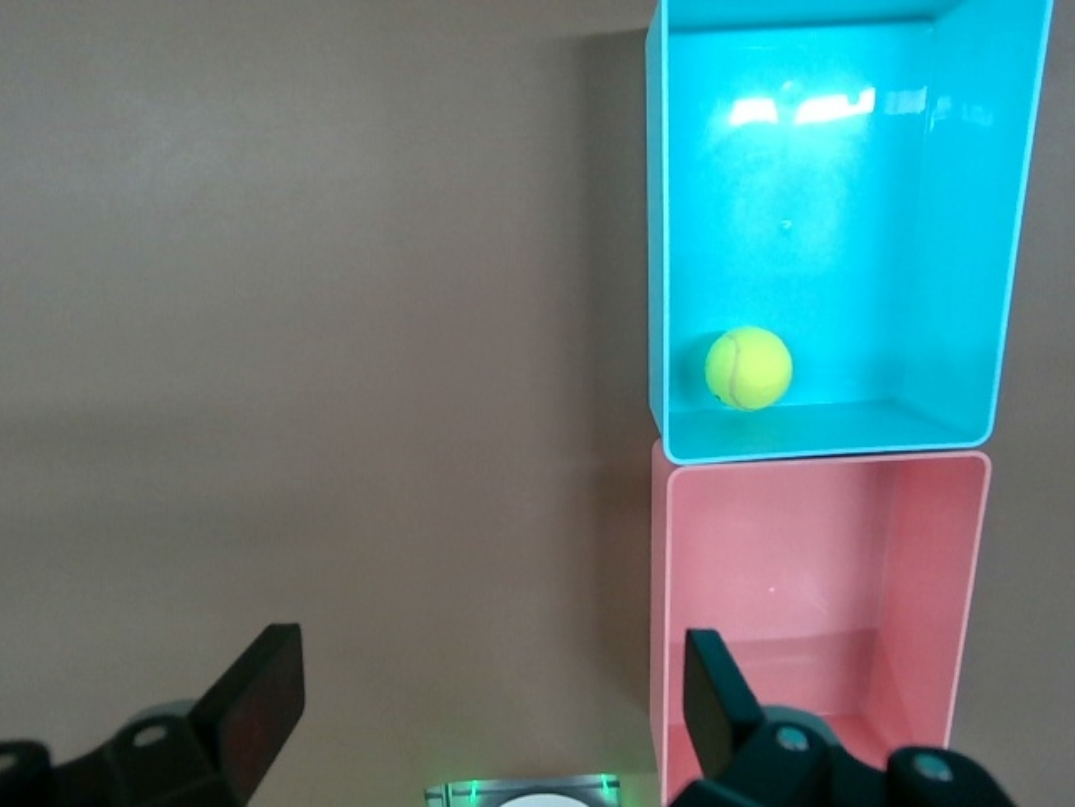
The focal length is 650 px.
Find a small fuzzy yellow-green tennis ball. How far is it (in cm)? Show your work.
Pixel: (748, 362)
Endpoints: (706, 368), (791, 368)
Apparent size = 791 − 706 = 85 px
Real size ≈ 6.4 cm
Distance from the camera = focal length × real size / apparent size = 650 × 6.4 / 85 = 48.9 cm
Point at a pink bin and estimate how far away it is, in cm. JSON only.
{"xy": [830, 567], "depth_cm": 60.1}
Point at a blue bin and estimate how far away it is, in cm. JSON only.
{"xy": [842, 142], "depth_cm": 50.7}
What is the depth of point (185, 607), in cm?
59.0
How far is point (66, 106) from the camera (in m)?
0.481
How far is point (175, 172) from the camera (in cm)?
49.5
